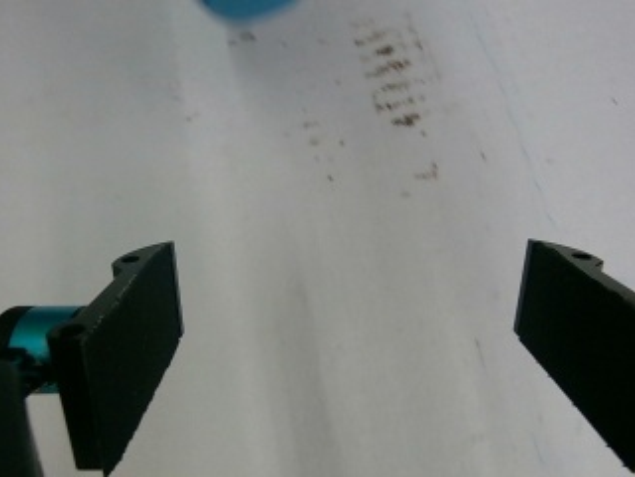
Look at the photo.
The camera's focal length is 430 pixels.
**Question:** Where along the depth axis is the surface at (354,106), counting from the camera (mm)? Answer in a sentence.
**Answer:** From the lens, the surface at (354,106) is about 245 millimeters away.

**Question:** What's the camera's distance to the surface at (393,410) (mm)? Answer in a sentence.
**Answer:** From where the picture was taken, the surface at (393,410) is about 213 millimeters away.

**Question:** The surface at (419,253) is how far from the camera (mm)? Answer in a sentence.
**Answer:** The camera is separated from the surface at (419,253) by 232 millimeters.

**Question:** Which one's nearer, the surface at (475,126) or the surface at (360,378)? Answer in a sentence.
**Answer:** Between the surface at (360,378) and the surface at (475,126), the nearer to the camera turns out to be the surface at (360,378).

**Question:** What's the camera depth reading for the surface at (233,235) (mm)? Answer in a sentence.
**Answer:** The surface at (233,235) lies at roughly 222 millimeters from the camera.

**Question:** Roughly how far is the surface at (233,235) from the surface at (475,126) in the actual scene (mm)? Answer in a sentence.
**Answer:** The vector from the surface at (233,235) to the surface at (475,126) has a length of 151 millimeters.

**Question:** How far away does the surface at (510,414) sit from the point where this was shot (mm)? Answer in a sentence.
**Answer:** The depth of the surface at (510,414) is 219 millimeters.

